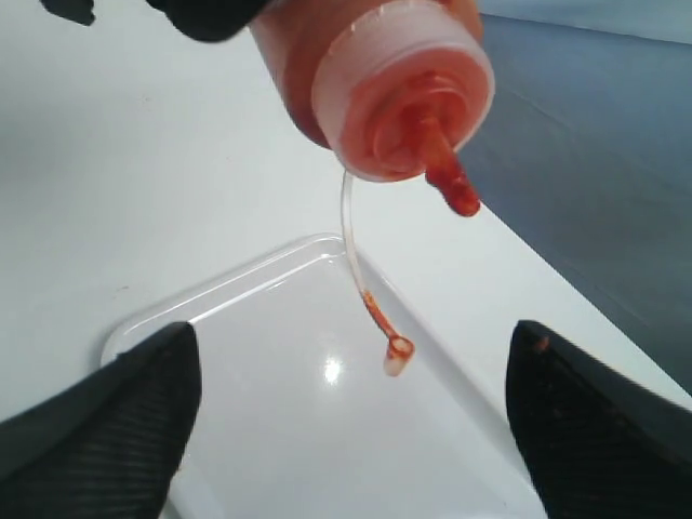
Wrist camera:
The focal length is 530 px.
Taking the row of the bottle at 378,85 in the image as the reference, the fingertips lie below it.
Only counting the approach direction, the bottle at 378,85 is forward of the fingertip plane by 3.2 cm.
